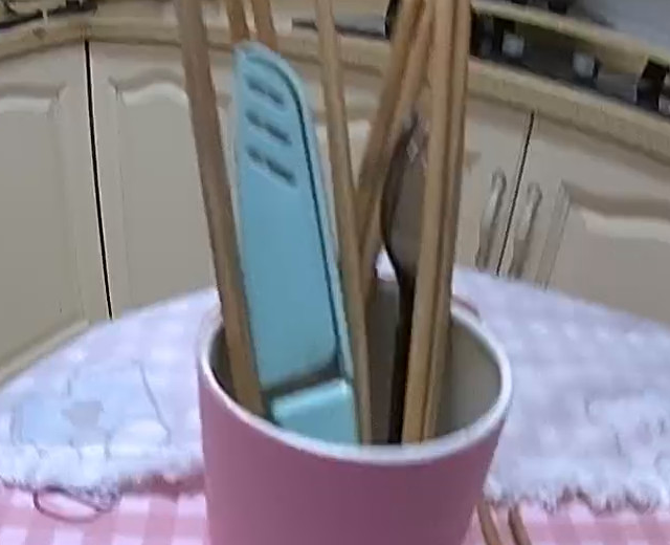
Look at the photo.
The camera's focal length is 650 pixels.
- depth to point (304, 355) (centimeters): 17.8
- farther from camera (point (526, 484) vs point (364, 535)): point (526, 484)
- point (592, 524) depth (from camera) (centimeters): 25.4
- point (336, 505) depth (centimeters): 13.5
- greater camera distance (point (589, 404), point (67, 505)): point (589, 404)
